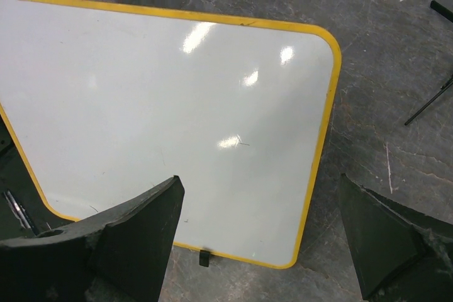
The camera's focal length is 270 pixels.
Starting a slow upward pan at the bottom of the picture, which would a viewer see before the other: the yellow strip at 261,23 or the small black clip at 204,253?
The small black clip
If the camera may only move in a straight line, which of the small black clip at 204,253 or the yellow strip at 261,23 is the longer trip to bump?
The small black clip
